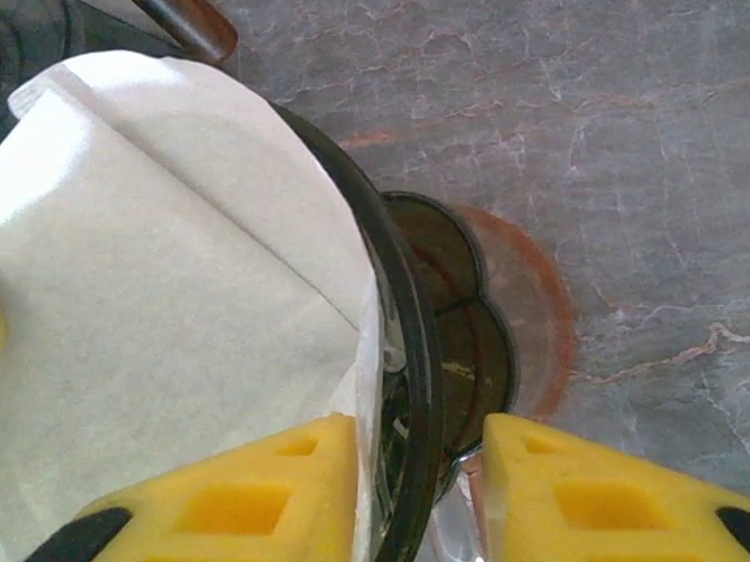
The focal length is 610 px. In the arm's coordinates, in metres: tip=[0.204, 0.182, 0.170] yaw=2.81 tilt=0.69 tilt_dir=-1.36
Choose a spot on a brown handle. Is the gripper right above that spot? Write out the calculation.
Brown handle: at (175, 5)
Spot straight below the gripper: (421, 443)
Error right in the picture: about -0.150 m
Error up in the picture: about 0.140 m
Picture right, in the arm's axes = (cos(yaw), sin(yaw)) = (cos(2.81), sin(2.81)) = (-0.946, 0.326)
Picture up, in the arm's axes = (-sin(yaw), cos(yaw)) = (-0.326, -0.946)
Move = error right * picture right + error up * picture up = -0.150 * (-0.946, 0.326) + 0.140 * (-0.326, -0.946) = (0.096, -0.181) m
Goal = tip + move = (0.204, 0.182) + (0.096, -0.181) = (0.300, 0.001) m
Length of the move = sqrt(0.096^2 + (-0.181)^2) = 0.205 m
Lined up (within 0.02 m)? 0.205 >= 0.02, so no
